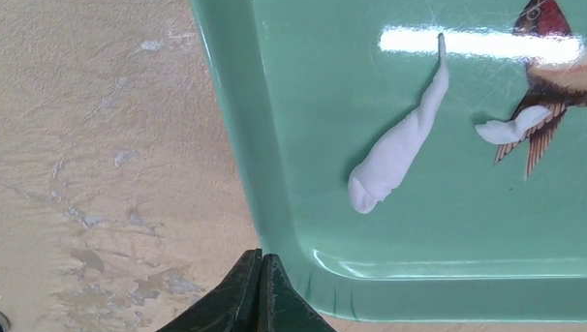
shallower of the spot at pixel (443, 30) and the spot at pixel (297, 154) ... the spot at pixel (443, 30)
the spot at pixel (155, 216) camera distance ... 186 mm
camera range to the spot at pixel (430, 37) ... 124 mm
